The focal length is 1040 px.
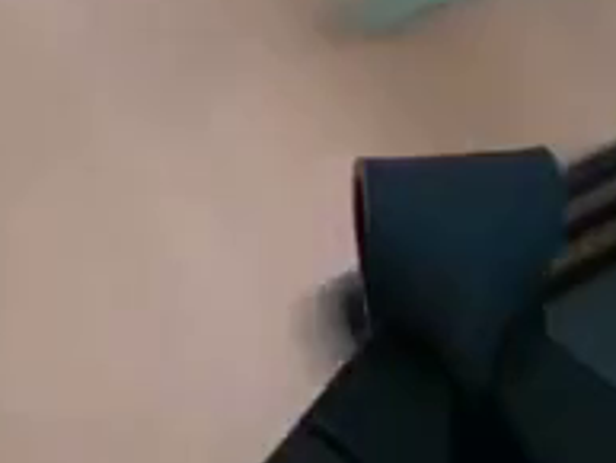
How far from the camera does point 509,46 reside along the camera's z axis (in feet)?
0.95

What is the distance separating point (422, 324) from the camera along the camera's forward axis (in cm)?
9.2

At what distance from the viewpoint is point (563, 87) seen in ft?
0.94

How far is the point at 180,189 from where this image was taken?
0.908ft

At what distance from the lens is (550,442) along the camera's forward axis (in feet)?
0.24

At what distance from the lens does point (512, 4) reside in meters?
0.29

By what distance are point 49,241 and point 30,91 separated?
4.5 cm

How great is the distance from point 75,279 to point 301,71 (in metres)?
0.08

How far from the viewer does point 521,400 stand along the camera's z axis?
0.08 meters

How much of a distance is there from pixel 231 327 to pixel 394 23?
0.321ft

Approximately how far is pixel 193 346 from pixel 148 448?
0.087ft

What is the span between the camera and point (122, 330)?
264mm

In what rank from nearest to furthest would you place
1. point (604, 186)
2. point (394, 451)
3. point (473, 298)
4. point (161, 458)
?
point (394, 451) < point (473, 298) < point (604, 186) < point (161, 458)

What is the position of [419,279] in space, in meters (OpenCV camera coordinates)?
(0.010, 0.004, 0.094)

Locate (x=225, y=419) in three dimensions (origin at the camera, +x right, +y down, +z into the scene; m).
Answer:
(-0.020, 0.045, 0.256)

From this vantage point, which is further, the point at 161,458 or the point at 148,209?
the point at 148,209

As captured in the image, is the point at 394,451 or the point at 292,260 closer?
the point at 394,451
